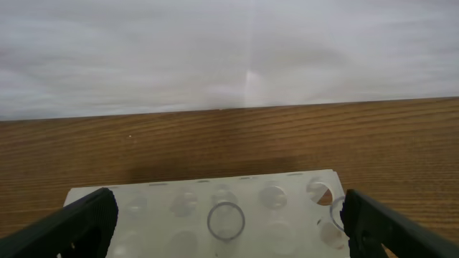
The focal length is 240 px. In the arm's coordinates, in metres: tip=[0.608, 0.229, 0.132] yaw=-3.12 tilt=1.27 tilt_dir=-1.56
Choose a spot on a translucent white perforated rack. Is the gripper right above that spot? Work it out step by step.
Translucent white perforated rack: at (290, 229)
Where the gripper would land: (234, 235)
Offset right in the picture ~ 0.034 m
Offset up in the picture ~ 0.004 m
Picture right, in the arm's axes = (cos(yaw), sin(yaw)) = (cos(-3.12), sin(-3.12)) = (-1.000, -0.022)
Picture up, in the arm's axes = (-sin(yaw), cos(yaw)) = (0.022, -1.000)
Move = offset right * picture right + offset up * picture up = 0.034 * (-1.000, -0.022) + 0.004 * (0.022, -1.000) = (-0.034, -0.005) m
New position = tip + move = (0.608, 0.229) + (-0.034, -0.005) = (0.574, 0.224) m
Length of the move = sqrt((-0.034)**2 + (-0.005)**2) = 0.034 m
Lined up (within 0.02 m)? 0.034 >= 0.02, so no
